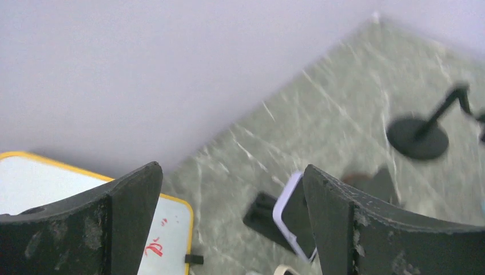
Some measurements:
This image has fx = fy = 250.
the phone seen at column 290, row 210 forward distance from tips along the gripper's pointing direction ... 1.8 inches
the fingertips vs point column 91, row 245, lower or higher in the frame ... higher
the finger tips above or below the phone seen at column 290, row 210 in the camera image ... above
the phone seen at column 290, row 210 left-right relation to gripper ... right
